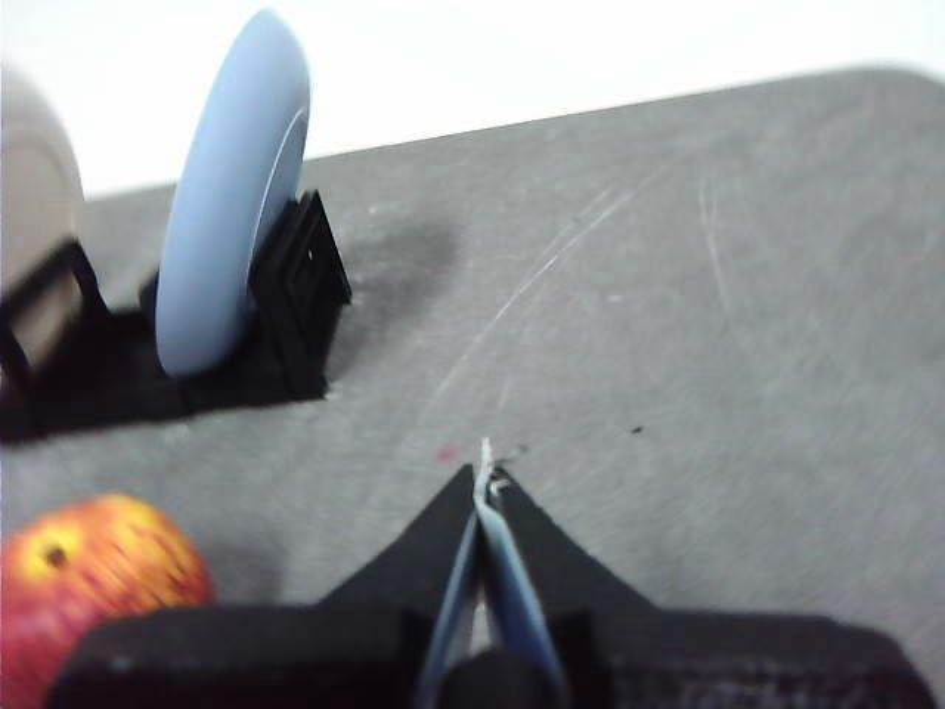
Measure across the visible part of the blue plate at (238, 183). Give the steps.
True size: about 18.1 cm
Edge pixels: (172, 373), (290, 33)
Size in pixels = sqrt((290 - 172)^2 + (373 - 33)^2) = 360 px
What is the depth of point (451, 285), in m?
0.453
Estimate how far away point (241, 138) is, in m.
0.282
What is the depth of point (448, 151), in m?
0.694
